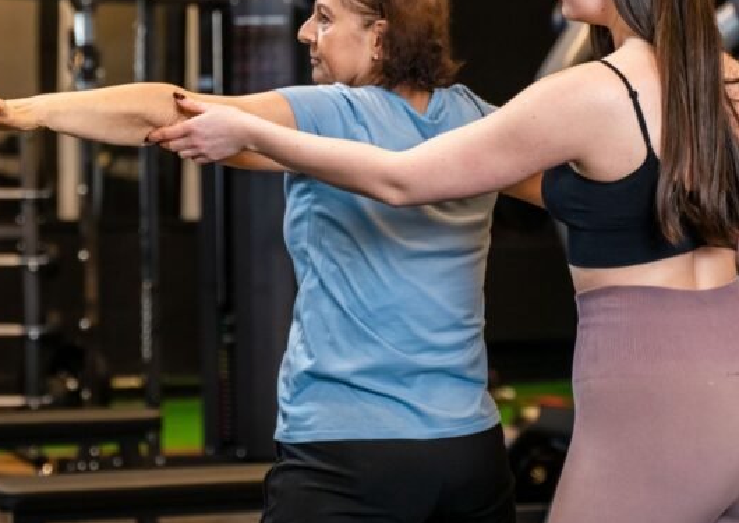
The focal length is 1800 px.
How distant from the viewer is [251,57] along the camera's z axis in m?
6.45

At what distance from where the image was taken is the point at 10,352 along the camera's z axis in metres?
9.30

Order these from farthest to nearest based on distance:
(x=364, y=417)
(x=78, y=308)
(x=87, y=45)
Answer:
1. (x=78, y=308)
2. (x=87, y=45)
3. (x=364, y=417)

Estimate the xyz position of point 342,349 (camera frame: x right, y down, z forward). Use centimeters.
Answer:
(-3, 11, 228)

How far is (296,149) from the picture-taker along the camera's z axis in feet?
6.71

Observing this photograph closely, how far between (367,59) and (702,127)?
584 mm

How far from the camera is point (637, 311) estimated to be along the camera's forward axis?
1990mm

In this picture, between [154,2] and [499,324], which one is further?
[499,324]

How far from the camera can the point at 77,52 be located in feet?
20.7

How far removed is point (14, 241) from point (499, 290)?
9.74 feet

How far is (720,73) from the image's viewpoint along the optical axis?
6.40 ft

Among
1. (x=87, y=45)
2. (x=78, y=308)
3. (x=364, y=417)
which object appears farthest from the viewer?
(x=78, y=308)

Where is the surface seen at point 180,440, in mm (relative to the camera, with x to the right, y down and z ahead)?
(-840, 792, 8009)

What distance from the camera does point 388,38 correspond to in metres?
2.35

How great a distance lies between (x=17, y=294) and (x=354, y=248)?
710 cm

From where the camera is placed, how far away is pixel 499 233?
10.3m

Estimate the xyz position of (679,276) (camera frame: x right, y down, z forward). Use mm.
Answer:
(341, 17, 1992)

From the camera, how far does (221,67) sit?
6595mm

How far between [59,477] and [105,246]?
530 centimetres

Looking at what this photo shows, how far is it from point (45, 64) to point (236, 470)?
535cm

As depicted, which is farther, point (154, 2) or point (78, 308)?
point (78, 308)

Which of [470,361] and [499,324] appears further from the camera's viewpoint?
[499,324]

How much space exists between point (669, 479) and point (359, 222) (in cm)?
55
